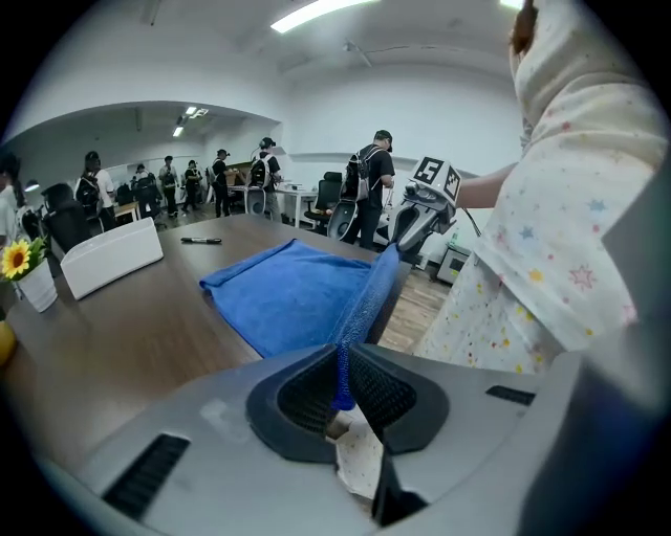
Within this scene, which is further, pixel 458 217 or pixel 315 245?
pixel 458 217

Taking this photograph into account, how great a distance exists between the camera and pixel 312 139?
7.699ft

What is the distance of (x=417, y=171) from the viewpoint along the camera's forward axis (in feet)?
0.889

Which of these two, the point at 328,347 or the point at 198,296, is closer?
the point at 328,347

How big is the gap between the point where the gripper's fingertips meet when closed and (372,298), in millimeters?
60

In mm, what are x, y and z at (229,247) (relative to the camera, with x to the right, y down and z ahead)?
(-283, -53, 360)

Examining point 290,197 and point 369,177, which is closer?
point 369,177

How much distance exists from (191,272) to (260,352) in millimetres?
242

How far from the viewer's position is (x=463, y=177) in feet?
5.203

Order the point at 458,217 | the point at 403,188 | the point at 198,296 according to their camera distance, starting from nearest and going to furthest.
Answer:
the point at 198,296 → the point at 458,217 → the point at 403,188

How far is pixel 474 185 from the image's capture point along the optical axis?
25.8 cm

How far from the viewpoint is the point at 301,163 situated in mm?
2723

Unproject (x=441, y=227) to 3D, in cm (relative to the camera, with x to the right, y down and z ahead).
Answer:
(22.9, -9.0, 31.1)

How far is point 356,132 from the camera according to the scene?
1986 mm

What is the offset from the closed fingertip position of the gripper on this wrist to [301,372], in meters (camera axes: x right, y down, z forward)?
(-0.027, -0.002, -0.041)

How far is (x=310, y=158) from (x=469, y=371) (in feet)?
10.988

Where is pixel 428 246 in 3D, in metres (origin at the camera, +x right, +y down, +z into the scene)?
(1.280, -0.310, 2.087)

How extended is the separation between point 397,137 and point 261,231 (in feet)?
7.821

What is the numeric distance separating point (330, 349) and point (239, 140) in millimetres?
5028

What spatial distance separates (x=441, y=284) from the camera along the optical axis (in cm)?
182.5

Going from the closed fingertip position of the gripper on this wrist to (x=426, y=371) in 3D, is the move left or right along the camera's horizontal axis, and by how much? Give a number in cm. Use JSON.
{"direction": "right", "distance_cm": 3.2}

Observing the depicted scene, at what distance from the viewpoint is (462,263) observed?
1610 mm

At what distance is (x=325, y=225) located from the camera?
276.9cm

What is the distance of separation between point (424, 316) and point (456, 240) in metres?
1.201

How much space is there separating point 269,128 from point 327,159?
158.2 centimetres

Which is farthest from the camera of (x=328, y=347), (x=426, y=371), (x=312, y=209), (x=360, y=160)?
(x=312, y=209)

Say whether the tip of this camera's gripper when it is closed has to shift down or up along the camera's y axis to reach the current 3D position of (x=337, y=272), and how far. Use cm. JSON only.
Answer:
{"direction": "up", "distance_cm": 4.4}
